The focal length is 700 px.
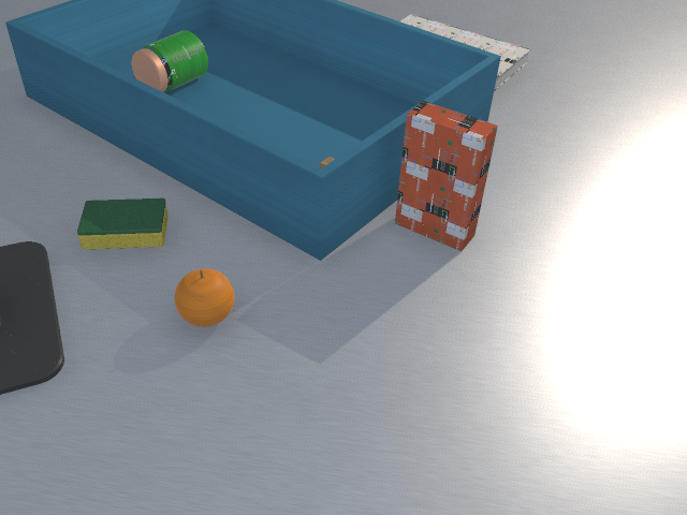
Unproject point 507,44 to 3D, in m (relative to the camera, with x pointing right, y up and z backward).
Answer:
(0.293, 0.381, -1.250)

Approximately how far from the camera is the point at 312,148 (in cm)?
100.9

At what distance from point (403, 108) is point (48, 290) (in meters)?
0.604

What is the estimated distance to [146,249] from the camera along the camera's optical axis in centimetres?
83.5

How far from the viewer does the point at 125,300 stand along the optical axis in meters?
0.769

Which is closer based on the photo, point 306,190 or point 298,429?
point 298,429

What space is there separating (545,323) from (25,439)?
1.761ft

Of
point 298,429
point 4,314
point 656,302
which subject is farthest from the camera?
point 656,302

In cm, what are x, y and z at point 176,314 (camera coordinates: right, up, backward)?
(-18.1, -6.2, -75.6)

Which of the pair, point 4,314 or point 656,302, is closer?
point 4,314

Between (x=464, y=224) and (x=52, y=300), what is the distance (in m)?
0.471

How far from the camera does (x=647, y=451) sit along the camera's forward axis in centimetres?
65.0

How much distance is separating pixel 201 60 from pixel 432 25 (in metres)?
0.452

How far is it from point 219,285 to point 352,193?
0.664 feet

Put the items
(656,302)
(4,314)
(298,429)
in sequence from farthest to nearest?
(656,302), (4,314), (298,429)

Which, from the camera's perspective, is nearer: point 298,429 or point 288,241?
point 298,429

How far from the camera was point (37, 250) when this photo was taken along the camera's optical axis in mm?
811

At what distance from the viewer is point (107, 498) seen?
1.945 feet

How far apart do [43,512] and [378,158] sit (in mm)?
509

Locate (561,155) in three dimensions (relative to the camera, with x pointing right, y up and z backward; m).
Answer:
(0.321, 0.151, -1.027)

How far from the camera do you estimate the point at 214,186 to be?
35.17 inches

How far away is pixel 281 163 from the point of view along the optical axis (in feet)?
2.571

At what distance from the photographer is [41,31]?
105.7 centimetres
